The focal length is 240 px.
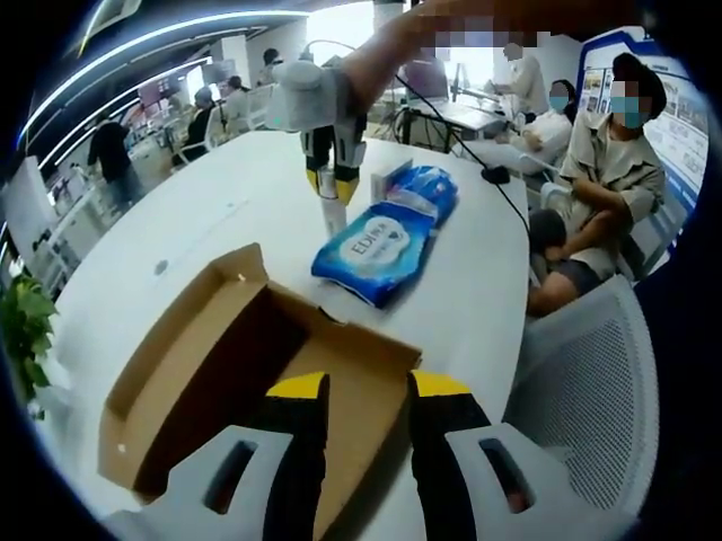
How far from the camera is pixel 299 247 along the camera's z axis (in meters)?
0.372

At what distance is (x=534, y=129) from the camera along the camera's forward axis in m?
1.114

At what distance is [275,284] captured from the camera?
0.210 metres

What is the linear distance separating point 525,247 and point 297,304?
1.301ft

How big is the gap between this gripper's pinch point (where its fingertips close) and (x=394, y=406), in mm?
132

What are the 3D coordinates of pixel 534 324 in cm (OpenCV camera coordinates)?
(22.6, 7.7, 26.5)

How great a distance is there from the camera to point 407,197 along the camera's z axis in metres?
0.387

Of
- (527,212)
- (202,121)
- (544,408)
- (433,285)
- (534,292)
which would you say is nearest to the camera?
(544,408)

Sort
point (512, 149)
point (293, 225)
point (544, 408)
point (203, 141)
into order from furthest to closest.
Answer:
point (203, 141)
point (512, 149)
point (293, 225)
point (544, 408)

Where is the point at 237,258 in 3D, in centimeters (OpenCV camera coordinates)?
(-15.3, -1.1, 24.6)

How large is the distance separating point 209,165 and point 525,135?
1.773m

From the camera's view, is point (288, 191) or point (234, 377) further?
point (288, 191)

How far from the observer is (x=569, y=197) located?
635 millimetres

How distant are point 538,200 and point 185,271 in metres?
1.668

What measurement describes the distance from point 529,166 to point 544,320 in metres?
1.411

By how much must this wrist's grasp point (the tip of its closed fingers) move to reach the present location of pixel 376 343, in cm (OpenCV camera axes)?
(0.8, 1.1, 6.4)

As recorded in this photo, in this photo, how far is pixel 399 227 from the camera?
351 millimetres

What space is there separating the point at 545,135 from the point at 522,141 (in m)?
0.176

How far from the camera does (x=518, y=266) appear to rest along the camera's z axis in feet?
1.125

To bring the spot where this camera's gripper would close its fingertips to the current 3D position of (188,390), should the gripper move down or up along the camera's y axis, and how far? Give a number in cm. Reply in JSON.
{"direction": "down", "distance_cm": 5.5}

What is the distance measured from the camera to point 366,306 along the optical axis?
11.83 inches

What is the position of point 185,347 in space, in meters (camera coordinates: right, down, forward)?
(-0.240, 0.103, 0.228)

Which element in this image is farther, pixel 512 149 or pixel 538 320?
pixel 512 149

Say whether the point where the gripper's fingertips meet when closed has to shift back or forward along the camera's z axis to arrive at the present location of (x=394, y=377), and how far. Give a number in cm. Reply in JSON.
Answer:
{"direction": "forward", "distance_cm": 10.7}

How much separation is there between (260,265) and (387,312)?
0.162m

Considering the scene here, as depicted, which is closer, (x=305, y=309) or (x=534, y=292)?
(x=305, y=309)

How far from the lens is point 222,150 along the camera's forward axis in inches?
30.06
